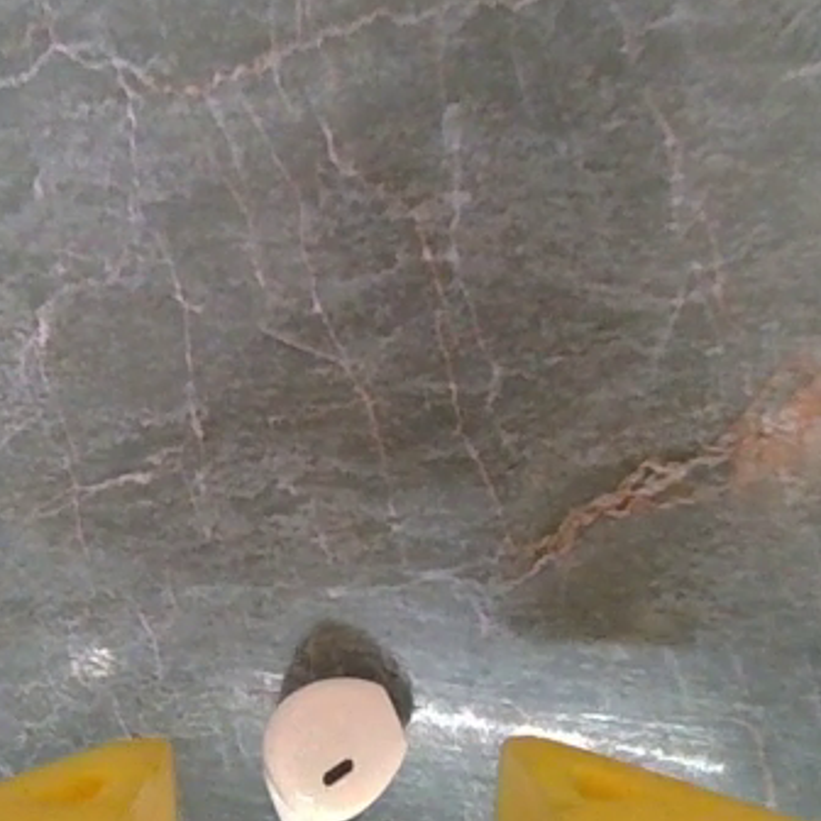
Prompt: What distance along the pointing axis separates the jaws from the earbud located at [328, 756]?
Response: Roughly 1.0 centimeters.

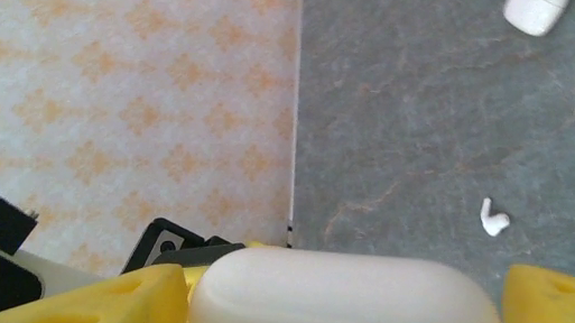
Prompt: What distance along the pointing axis separates the jaws from the earbud?
Response: Roughly 23.4 centimeters.

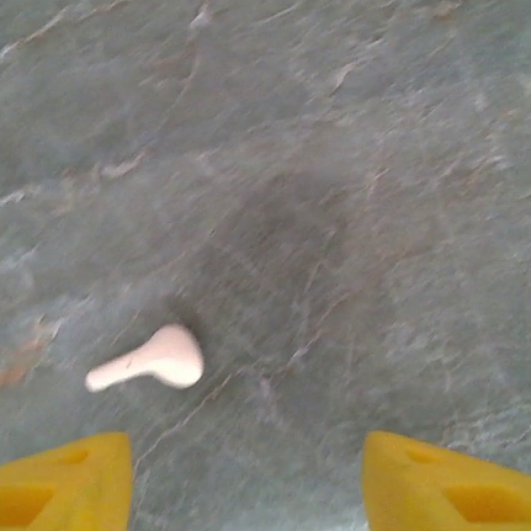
Prompt: What distance along the pointing axis separates the jaws from the loose earbud located at [149, 360]?
Response: Roughly 3.6 centimeters.

